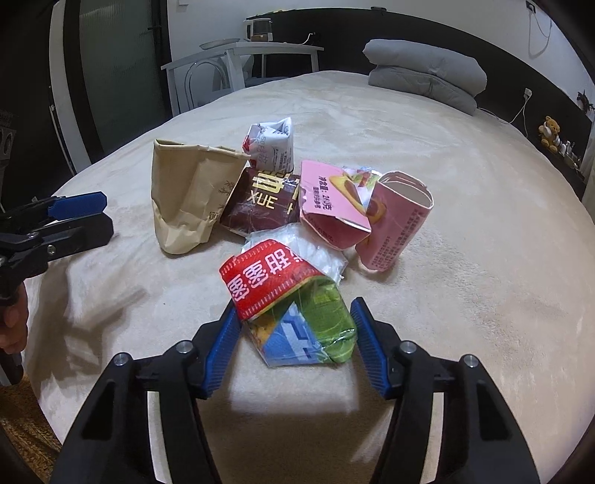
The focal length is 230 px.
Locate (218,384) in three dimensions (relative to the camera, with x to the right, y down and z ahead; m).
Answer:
(-0.030, 0.053, 0.074)

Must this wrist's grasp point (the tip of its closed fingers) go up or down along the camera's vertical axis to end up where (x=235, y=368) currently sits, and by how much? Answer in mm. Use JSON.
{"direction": "down", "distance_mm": 28}

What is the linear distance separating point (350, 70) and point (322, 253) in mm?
1783

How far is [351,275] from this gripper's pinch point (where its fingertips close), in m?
0.047

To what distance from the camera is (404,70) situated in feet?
2.678

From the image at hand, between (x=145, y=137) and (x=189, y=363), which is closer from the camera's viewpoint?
(x=189, y=363)

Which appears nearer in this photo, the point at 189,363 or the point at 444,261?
the point at 189,363

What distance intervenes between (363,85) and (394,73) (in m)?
0.230

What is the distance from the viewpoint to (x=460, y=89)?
28.35 inches

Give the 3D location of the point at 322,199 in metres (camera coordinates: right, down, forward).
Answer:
(0.016, -0.026, 0.125)

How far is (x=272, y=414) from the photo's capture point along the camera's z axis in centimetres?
8.8

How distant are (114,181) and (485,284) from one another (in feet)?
1.539

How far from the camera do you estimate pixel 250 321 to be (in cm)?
10.1

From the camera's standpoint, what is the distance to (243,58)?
1.374 m

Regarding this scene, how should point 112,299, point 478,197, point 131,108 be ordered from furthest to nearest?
point 131,108 > point 478,197 > point 112,299

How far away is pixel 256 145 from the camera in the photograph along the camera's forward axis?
15.6 centimetres

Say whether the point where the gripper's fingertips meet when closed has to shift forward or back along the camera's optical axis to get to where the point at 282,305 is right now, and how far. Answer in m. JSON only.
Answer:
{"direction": "back", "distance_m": 0.034}

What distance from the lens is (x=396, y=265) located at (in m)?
0.153

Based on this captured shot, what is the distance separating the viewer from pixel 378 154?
258mm

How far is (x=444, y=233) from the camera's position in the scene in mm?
167

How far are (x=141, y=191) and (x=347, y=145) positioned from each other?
0.270 metres

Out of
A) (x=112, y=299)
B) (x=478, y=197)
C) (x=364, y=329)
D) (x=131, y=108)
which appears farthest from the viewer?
(x=131, y=108)

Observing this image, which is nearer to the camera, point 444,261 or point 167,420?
point 167,420

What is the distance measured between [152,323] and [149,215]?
120 millimetres

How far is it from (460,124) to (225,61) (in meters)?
0.968

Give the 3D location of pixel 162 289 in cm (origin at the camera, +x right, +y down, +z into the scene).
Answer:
(-9.4, 3.0, 14.2)

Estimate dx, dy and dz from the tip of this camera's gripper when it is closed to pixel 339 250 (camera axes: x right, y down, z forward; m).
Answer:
(0.025, -0.035, 0.003)
